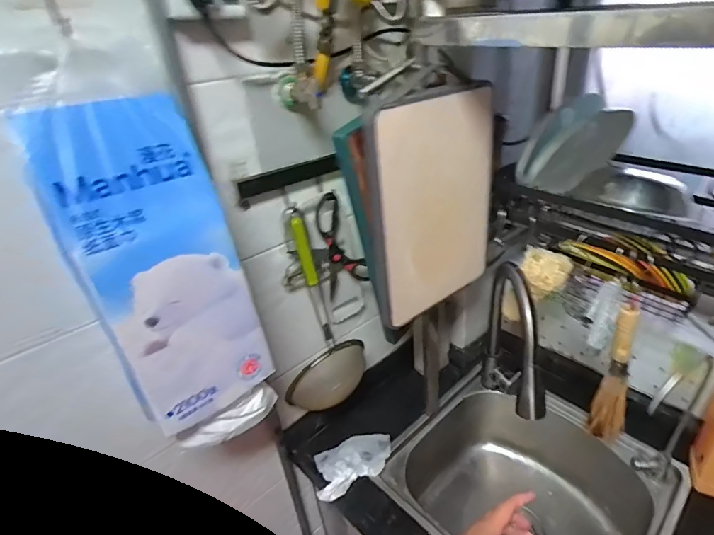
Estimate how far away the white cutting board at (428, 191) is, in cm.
63.2
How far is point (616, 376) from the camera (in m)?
0.635
